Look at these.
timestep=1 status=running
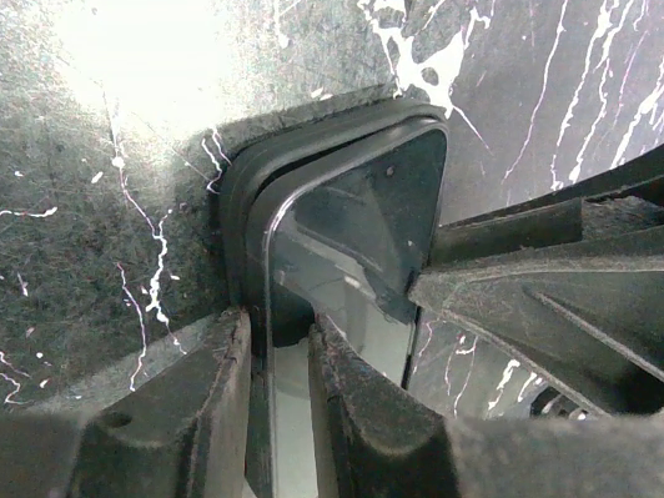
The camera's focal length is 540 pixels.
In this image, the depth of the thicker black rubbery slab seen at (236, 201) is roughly 13.0 centimetres.
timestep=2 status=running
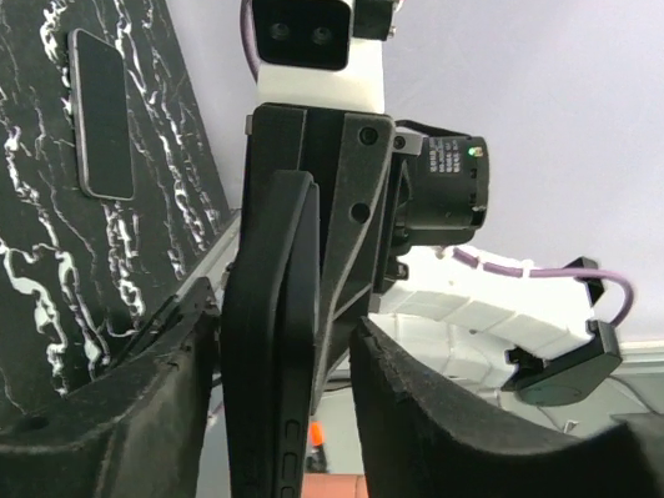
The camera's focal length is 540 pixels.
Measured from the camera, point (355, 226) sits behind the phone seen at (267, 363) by 10.2 centimetres.
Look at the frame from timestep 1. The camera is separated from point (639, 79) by 25.5 centimetres.
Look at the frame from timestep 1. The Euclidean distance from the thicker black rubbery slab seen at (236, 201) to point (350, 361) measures 5.0 centimetres.
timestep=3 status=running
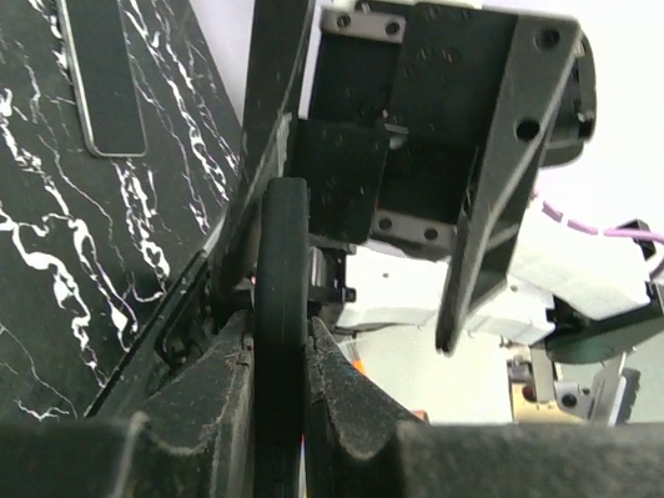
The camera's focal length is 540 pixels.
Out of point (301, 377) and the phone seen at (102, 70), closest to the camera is point (301, 377).
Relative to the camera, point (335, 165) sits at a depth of 22.4 centimetres.
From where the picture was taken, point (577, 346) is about 48.9 centimetres away.
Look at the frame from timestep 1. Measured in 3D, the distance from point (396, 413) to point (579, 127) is 20.3 centimetres.
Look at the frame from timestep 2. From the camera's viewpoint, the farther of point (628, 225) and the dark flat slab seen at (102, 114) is point (628, 225).
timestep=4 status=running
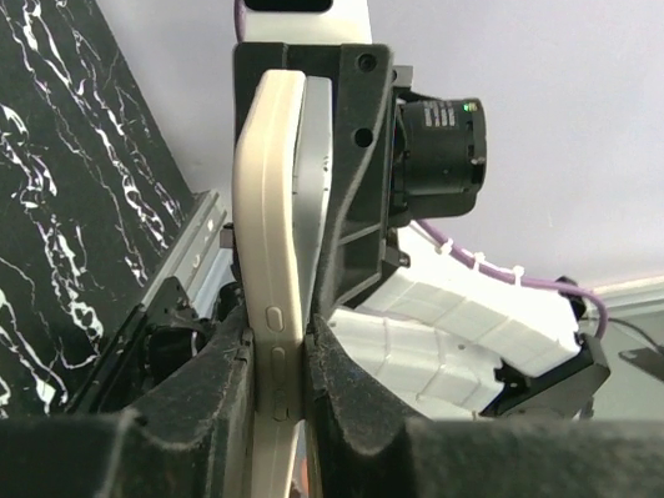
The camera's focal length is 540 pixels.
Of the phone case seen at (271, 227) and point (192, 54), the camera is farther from point (192, 54).
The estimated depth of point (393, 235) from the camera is 36.8 centimetres.
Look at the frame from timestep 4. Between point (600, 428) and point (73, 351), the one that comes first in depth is point (600, 428).
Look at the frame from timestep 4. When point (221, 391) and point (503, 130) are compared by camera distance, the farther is point (503, 130).
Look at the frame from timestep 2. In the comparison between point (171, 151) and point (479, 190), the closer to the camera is point (479, 190).
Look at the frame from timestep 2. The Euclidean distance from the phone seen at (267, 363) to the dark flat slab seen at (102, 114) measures 44.3 centimetres.
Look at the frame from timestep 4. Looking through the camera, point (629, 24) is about 57.9 centimetres away.
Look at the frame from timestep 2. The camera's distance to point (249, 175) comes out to 24.3 centimetres.
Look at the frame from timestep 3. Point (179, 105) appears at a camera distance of 55.5 centimetres.
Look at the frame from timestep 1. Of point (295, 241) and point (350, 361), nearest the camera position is point (350, 361).
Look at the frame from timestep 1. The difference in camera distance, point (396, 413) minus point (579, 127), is -16.2 centimetres.
